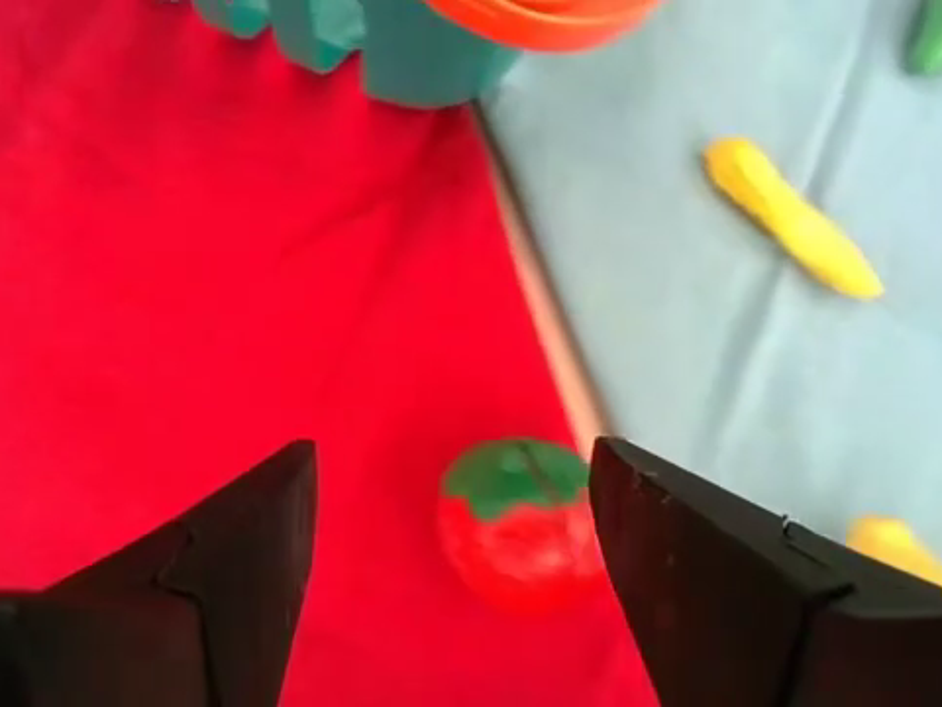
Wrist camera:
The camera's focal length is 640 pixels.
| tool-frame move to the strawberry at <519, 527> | 2 cm right, 3 cm down, 3 cm forward |
